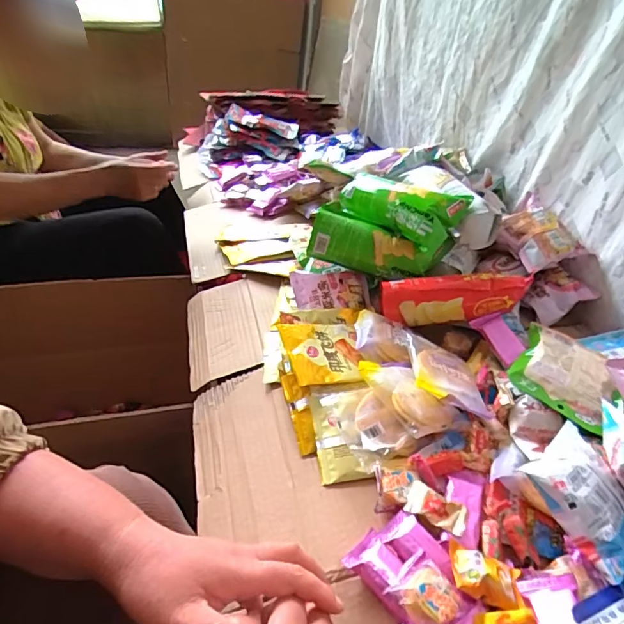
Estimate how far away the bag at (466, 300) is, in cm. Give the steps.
Edge pixels: (380, 304), (526, 292)
Physical size: about 21.0 cm
Apparent size = sqrt((526 - 380)^2 + (304 - 292)^2) = 146 px
Focal length: about 450 px
Depth = focal length * physical size / apparent size = 450 * 21.0 / 146 = 64.7 cm
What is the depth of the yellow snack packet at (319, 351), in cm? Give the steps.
Edge pixels: (286, 355), (360, 355)
Physical size: about 9.6 cm
Apparent size = 360 - 286 = 74 px
Depth = focal length * physical size / apparent size = 450 * 9.6 / 74 = 58.4 cm
